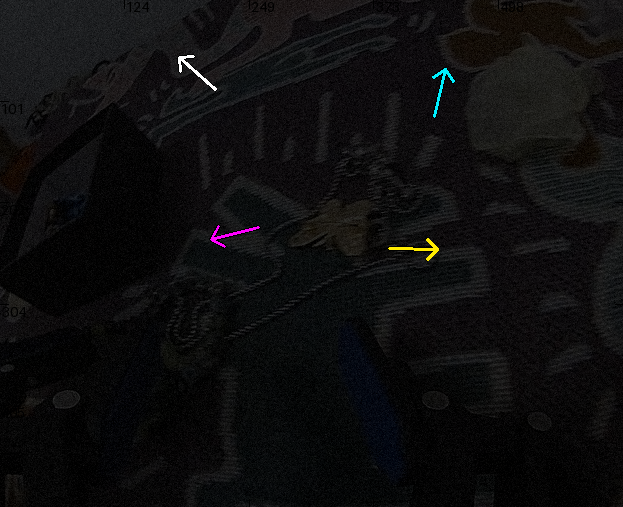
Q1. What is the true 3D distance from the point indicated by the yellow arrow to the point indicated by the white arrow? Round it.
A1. 37 cm

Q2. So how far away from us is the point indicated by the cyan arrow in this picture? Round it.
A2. 20 cm

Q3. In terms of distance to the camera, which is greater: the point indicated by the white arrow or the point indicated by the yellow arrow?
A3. the point indicated by the white arrow

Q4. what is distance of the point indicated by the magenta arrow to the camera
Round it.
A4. 21 cm

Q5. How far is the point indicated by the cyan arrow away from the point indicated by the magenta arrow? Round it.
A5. 17 cm

